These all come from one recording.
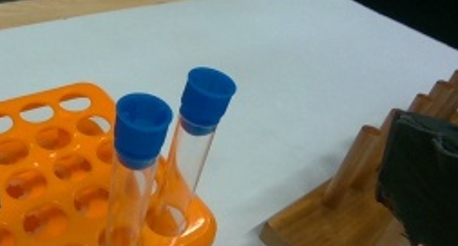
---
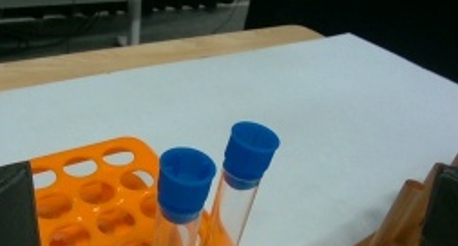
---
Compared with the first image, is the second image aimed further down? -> No.
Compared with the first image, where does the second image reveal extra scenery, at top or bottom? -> Top.
